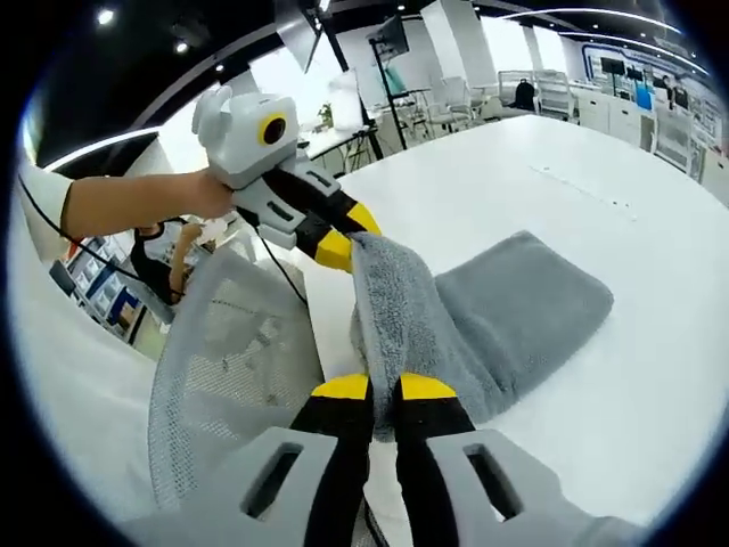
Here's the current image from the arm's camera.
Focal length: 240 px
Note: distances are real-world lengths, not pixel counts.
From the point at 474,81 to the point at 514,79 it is 164 centimeters.
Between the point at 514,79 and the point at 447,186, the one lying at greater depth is the point at 514,79.
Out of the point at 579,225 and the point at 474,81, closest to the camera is the point at 579,225.
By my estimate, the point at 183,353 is 19 centimeters from the camera.
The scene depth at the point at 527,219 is 35 centimeters.
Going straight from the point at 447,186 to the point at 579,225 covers 30 centimeters.
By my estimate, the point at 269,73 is 312 centimeters from the camera.
